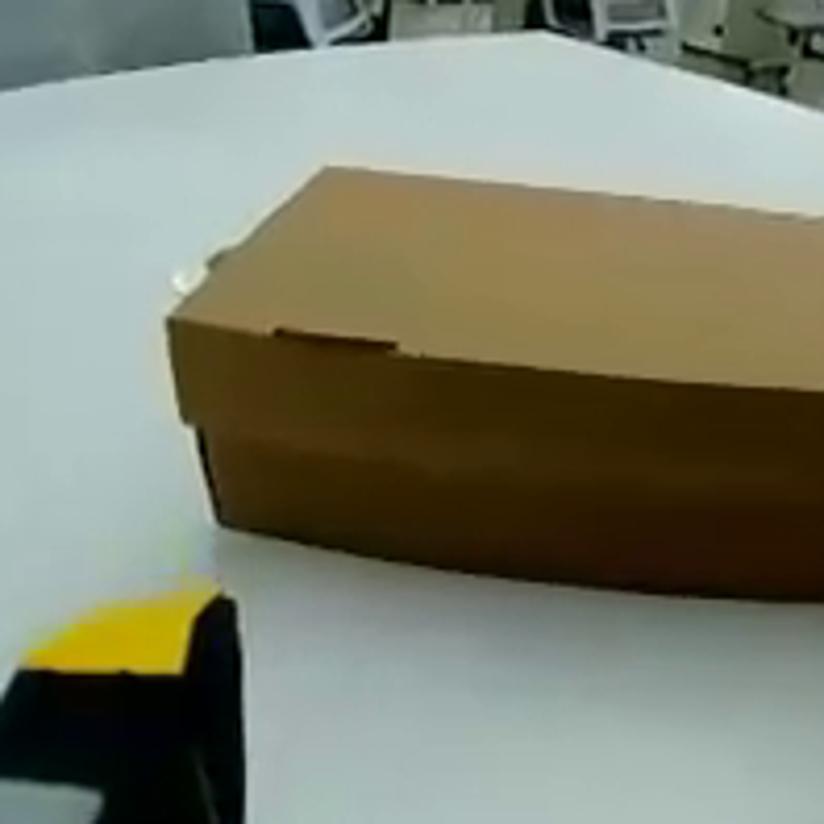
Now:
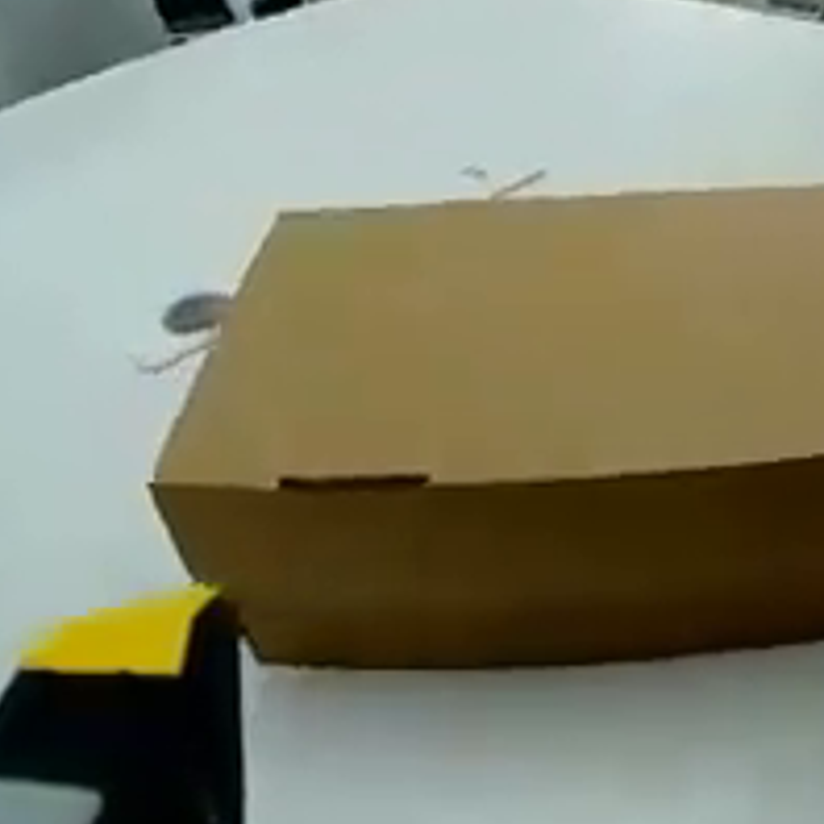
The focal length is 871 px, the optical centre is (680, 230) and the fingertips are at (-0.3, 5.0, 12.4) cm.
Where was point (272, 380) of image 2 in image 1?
[289, 267]
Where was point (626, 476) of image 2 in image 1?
[575, 374]
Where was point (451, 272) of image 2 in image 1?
[461, 220]
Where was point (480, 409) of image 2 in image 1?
[458, 311]
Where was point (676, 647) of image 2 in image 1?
[613, 580]
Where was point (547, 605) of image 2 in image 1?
[488, 503]
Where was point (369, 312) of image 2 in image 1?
[384, 235]
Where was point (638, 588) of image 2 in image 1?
[572, 501]
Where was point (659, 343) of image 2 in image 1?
[624, 292]
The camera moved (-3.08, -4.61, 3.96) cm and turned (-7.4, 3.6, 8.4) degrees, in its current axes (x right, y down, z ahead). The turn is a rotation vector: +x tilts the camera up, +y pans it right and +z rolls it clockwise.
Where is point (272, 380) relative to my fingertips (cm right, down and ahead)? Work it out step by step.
Match in image 1: (289, 267)
Lens distortion: large, but it mostly cancels out here
Without the rotation = (289, 267) rotated by (7.4, -3.6, -8.4) degrees = (224, 217)
Shift in y = 217 - 380 = -163 px
Pixels from centre = 217 - 230 = -13 px
Depth = (focal length × move down - pixels from centre × move ahead) / shift = (871 × (-4.61) - (-13) × 3.96) / (-163) = (-4015.31 - (-51.48)) / (-163) = -3963.83 / (-163) = 24.3 cm
Right of the camera ≈ -12.5 cm
Down from the camera ≈ 4.6 cm
From the fingertips = (right, down, depth) - fingertips = (-12.5, 4.6, 24.3) - (-0.3, 5.0, 12.4) = (-12.2, -0.4, 11.9) cm
If I closed now, would that point be between the fingertips? no
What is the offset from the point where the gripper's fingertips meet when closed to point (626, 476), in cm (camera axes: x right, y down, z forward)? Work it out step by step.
Match in image 1: (575, 374)
Lens distortion: small
Without the rotation = (575, 374) rotated by (7.4, -3.6, -8.4) degrees = (535, 279)
Shift in y = 279 - 476 = -197 px
Pixels from centre = 279 - 230 = 49 px
Depth = (focal length × move down - pixels from centre × move ahead) / shift = (871 × (-4.61) - 49 × 3.96) / (-197) = (-4015.31 - 194.04) / (-197) = -4209.35 / (-197) = 21.4 cm
Right of the camera ≈ -1.4 cm
Down from the camera ≈ 6.2 cm
From the fingertips = (right, down, depth) - fingertips = (-1.4, 6.2, 21.4) - (-0.3, 5.0, 12.4) = (-1.1, 1.2, 9.0) cm
If I closed now, would that point be between the fingertips? no
